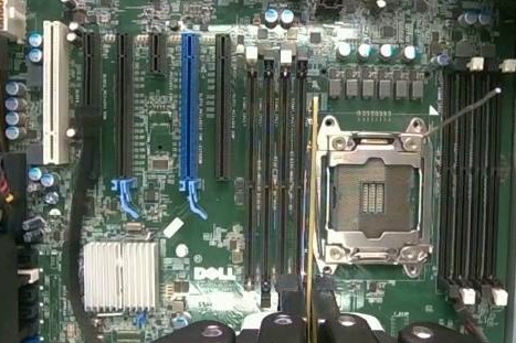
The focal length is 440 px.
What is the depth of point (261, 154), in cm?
27.4
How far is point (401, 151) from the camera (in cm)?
27.5
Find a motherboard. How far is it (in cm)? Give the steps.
Location: (208, 68)
Endpoints: (29, 178), (510, 159)
Size in pixels = sqrt((510 - 29)**2 + (178 - 159)**2) = 481 px
True size ~ 30.3 cm
Distance from the camera = focal length * true size / size in pixels = 440 * 30.3 / 481 = 27.7 cm
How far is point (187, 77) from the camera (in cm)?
26.6
